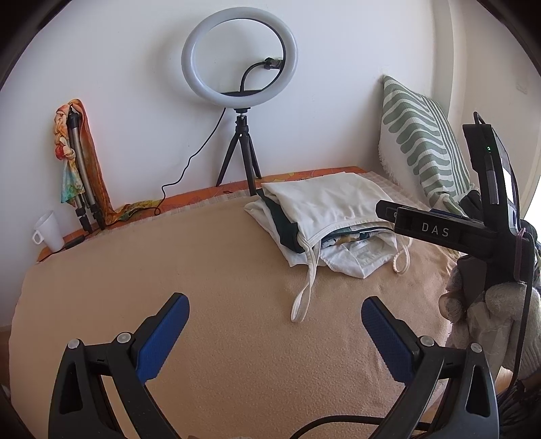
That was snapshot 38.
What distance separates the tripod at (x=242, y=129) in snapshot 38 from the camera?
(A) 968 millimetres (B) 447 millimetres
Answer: B
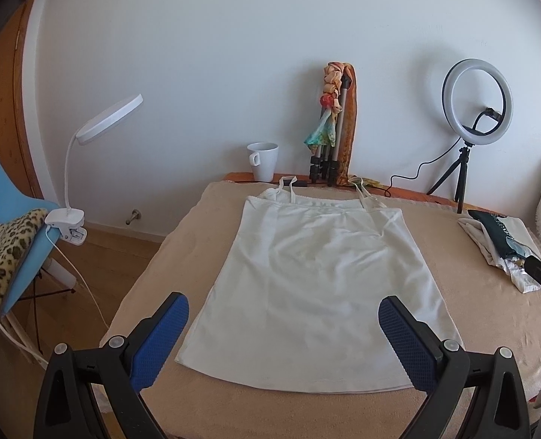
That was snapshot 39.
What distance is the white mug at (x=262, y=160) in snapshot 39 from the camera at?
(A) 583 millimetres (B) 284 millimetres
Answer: A
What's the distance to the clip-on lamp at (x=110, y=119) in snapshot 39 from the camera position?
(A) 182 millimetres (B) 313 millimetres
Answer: A
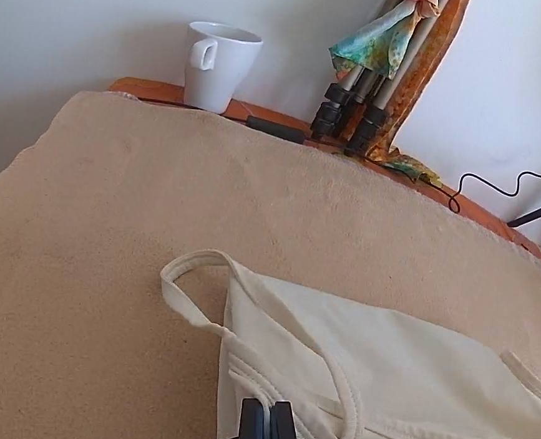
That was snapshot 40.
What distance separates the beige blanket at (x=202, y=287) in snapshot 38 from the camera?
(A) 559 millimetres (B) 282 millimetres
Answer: B
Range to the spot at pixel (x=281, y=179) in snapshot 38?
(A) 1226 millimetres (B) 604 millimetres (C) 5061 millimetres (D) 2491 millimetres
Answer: B
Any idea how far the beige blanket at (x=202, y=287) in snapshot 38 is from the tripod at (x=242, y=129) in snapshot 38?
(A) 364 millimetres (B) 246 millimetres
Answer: A
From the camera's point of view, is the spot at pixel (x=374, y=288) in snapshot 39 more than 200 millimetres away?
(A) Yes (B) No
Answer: A
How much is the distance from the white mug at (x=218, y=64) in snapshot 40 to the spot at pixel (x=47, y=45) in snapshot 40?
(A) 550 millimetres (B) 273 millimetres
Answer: B
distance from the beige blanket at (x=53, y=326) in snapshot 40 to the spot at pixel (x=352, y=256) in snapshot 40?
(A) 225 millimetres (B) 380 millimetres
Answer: A
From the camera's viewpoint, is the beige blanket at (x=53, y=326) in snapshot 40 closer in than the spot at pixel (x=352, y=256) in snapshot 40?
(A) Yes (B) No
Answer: A
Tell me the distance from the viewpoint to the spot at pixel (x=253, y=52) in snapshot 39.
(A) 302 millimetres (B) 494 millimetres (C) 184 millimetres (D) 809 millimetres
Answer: B
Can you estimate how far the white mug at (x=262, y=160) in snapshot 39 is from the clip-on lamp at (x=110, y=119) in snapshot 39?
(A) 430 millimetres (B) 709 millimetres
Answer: A
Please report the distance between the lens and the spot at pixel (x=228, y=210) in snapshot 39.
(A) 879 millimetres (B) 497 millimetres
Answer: B
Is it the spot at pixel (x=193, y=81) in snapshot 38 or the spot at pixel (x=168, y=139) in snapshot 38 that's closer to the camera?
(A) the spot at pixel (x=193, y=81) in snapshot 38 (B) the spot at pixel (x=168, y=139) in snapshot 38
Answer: A
